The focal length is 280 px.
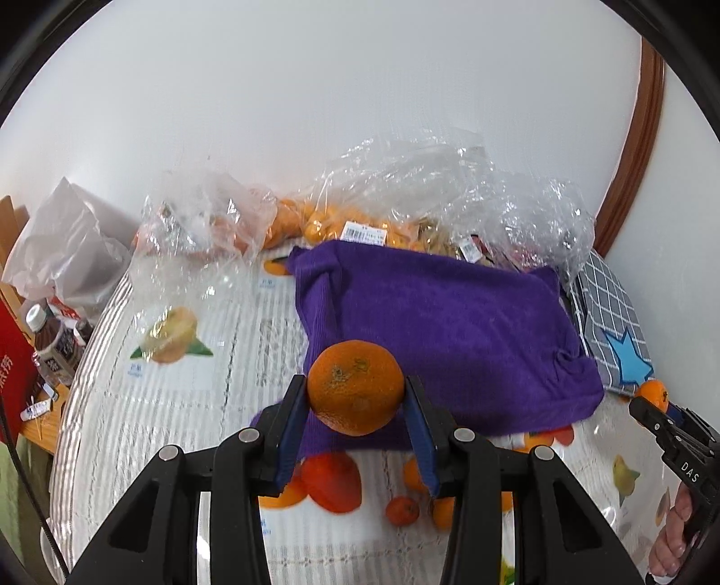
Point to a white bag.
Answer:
(68, 243)

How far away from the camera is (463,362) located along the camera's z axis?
265 mm

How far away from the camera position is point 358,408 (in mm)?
100

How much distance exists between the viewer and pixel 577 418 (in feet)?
0.72

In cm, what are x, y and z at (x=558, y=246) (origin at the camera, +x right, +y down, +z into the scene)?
(32.5, -10.5, 34.8)

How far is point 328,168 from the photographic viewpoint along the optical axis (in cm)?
35.0

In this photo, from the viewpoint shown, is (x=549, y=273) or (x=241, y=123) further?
(x=549, y=273)

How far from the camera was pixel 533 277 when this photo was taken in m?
0.35

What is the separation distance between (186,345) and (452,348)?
265 millimetres

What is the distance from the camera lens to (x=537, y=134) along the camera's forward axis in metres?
0.35

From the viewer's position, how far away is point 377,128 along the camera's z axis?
1.146 feet

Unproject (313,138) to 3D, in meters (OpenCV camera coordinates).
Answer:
(-0.062, -0.257, 0.348)

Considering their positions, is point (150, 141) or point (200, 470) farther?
point (150, 141)

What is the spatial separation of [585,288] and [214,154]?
630 millimetres

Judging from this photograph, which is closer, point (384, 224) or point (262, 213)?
point (262, 213)

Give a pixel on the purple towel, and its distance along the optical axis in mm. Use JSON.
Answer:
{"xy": [450, 324], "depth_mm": 299}

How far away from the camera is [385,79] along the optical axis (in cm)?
29.2

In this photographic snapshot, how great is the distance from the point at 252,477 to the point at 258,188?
407mm

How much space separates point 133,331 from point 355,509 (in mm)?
263
